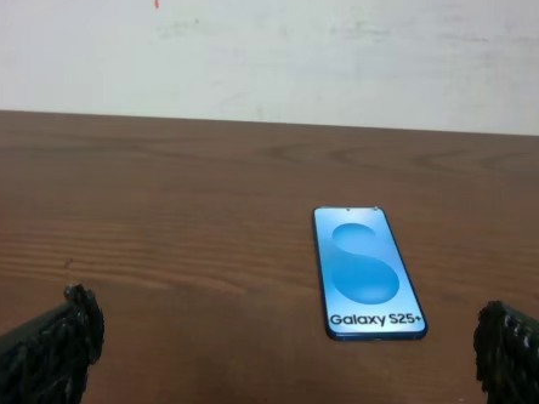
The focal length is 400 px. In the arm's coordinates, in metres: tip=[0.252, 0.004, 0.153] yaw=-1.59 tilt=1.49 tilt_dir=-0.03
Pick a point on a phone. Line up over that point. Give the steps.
Phone: pixel (374, 312)
Where the gripper would land: below the picture
Gap right in the picture ≈ 0.071 m
Gap up in the picture ≈ 0.141 m
Picture right, in the arm's axes = (cos(yaw), sin(yaw)) = (cos(-1.59), sin(-1.59)) = (-0.019, -1.000)
Picture up, in the arm's axes = (-sin(yaw), cos(yaw)) = (1.000, -0.019)
Move = gap right × picture right + gap up × picture up = 0.071 × (-0.019, -1.000) + 0.141 × (1.000, -0.019) = (0.140, -0.074) m
Goal = tip + move = (0.252, 0.004) + (0.140, -0.074) = (0.392, -0.070) m
Length of the move = √(0.140² + (-0.074)²) = 0.158 m
Lined up before moving (within 0.02 m)? 0.158 ≥ 0.02, so no
